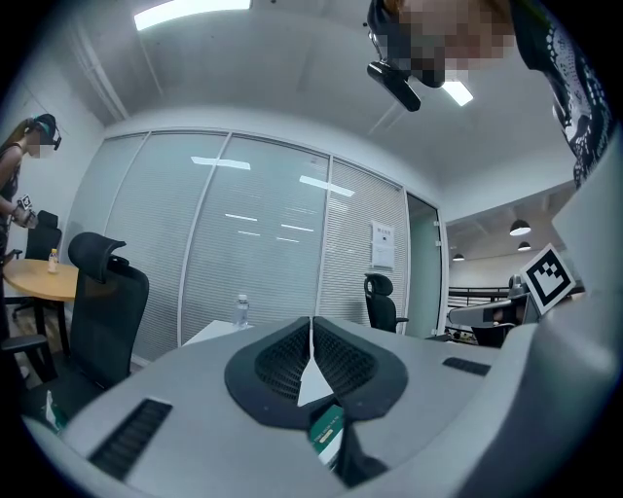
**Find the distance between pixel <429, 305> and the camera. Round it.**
around 1.8 metres

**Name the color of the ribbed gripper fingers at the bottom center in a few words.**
Black

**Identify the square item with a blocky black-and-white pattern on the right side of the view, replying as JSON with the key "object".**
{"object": "fiducial marker"}

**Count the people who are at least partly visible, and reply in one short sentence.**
There are two people visible.

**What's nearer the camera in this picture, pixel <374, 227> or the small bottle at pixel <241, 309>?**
the small bottle at pixel <241, 309>

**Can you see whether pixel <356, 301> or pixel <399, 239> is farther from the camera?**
pixel <399, 239>

